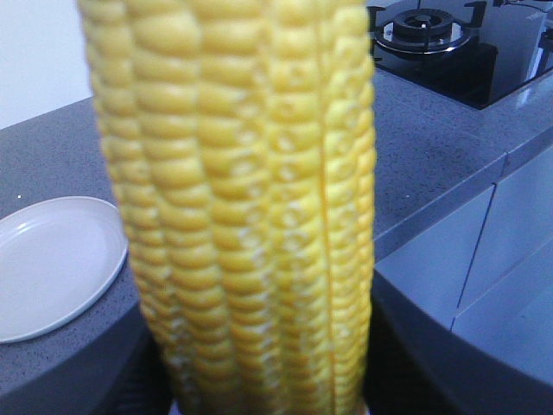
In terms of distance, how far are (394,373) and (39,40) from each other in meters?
0.812

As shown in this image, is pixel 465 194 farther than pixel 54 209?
Yes

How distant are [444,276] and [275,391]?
694mm

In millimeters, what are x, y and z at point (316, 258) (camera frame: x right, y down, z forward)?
(9, 13, 77)

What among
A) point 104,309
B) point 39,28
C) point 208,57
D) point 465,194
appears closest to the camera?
point 208,57

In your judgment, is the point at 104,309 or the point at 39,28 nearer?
the point at 104,309

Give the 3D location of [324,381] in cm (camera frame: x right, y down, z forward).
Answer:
(1.2, 4.0, 8.8)

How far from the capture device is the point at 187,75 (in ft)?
0.210

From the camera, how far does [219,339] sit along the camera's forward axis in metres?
0.083

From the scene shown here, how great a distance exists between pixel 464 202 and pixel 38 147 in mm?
653

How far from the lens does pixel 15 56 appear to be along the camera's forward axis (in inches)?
28.15

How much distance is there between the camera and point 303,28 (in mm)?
63

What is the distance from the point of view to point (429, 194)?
0.546 m

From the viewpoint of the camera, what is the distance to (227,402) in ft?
0.292

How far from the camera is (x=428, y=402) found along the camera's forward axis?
0.069 metres

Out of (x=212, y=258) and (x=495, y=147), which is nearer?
(x=212, y=258)

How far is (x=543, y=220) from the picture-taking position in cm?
83.4

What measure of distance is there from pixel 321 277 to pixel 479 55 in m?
0.850

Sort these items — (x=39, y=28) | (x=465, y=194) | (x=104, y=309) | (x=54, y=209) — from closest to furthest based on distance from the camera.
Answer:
(x=104, y=309) < (x=54, y=209) < (x=465, y=194) < (x=39, y=28)

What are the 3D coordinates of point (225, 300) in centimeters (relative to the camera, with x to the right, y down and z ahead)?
(-0.7, 2.1, 7.8)

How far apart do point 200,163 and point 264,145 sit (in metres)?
0.011

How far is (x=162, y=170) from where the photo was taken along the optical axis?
0.070m

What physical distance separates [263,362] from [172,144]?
0.047 meters
